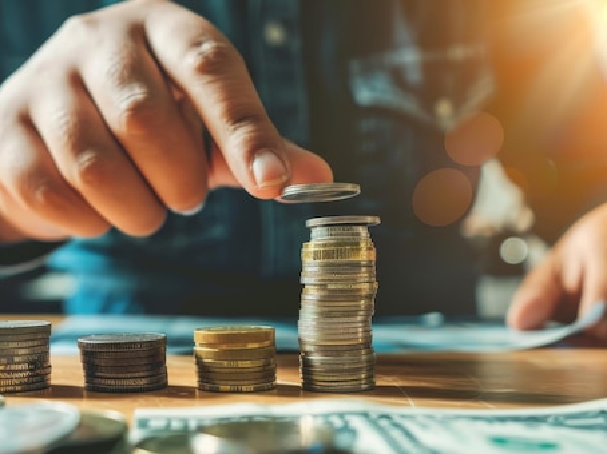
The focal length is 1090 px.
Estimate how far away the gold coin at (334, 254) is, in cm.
29.4
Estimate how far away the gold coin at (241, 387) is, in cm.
29.3
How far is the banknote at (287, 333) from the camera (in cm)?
40.2
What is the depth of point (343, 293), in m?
0.293
